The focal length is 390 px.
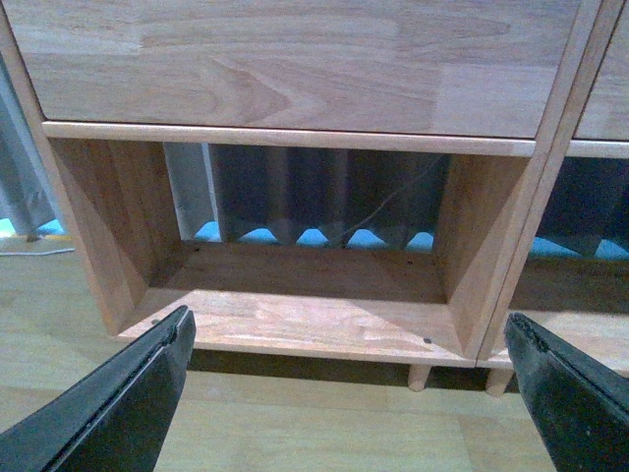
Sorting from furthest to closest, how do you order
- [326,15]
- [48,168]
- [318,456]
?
[318,456], [48,168], [326,15]

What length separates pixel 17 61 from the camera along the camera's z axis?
0.412 m

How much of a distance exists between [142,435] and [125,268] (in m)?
0.626

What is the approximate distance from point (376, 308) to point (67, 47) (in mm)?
567

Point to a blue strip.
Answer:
[313, 237]

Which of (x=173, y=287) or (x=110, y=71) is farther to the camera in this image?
(x=173, y=287)

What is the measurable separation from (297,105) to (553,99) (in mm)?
252

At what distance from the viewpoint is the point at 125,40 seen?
38.1 centimetres

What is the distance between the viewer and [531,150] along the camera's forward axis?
0.398m

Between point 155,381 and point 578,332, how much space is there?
70.5 centimetres

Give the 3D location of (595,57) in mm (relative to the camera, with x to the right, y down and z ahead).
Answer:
(256, -167, 354)

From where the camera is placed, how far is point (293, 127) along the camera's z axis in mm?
409

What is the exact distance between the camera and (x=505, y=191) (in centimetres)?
46.8

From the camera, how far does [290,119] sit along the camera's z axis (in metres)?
0.406

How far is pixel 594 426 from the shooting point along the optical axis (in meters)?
0.073

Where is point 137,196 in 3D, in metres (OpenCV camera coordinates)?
(-0.302, -0.077, 0.666)

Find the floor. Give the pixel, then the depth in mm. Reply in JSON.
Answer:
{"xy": [296, 433], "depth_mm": 629}

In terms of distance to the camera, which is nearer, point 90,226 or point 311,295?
point 90,226

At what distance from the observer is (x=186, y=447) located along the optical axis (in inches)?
23.83
